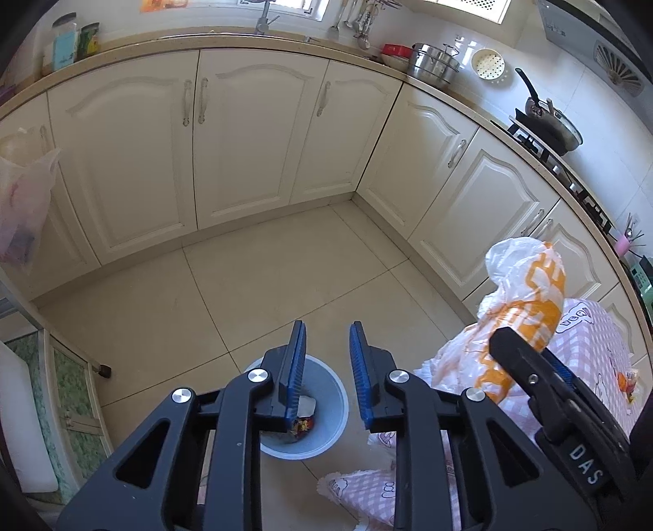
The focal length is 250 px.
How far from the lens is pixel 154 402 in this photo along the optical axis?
545mm

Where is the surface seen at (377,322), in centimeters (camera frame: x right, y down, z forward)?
(19.8, 22.2, 95.8)

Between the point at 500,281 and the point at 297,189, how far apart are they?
1.039m

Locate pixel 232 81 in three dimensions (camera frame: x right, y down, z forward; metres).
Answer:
(-0.260, -0.510, 0.522)

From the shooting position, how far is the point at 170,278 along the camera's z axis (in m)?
0.810

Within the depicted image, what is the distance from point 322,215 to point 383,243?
343 millimetres

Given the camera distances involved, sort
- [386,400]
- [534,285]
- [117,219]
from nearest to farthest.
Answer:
[386,400] < [534,285] < [117,219]

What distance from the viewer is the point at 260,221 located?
1.098 m

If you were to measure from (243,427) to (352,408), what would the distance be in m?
0.790

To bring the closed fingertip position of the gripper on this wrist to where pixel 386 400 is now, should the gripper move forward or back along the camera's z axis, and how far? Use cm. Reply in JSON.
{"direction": "back", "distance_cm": 5.7}

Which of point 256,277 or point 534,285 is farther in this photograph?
point 256,277

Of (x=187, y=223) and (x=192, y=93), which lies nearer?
(x=192, y=93)

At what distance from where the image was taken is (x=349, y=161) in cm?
112.5

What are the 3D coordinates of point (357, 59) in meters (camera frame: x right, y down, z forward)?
(0.108, -0.729, 0.665)

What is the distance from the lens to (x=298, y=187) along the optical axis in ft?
3.493

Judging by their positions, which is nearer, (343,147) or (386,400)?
(386,400)

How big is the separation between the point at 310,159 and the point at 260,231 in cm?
37.9

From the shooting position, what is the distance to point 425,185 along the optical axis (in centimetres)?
101.4

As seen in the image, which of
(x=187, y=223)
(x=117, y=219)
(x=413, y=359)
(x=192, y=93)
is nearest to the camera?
(x=192, y=93)

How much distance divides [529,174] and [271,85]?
911mm

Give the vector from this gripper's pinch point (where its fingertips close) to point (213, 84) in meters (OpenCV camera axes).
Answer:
(-0.305, -0.523, 0.366)

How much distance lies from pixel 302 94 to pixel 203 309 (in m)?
0.801

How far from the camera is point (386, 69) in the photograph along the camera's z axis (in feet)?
2.496

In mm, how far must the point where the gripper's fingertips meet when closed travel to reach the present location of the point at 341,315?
821

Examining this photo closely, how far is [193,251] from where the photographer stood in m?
0.910

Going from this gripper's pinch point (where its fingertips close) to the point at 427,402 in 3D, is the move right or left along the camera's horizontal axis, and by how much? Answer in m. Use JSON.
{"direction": "right", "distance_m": 0.031}

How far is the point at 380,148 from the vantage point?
1.124m
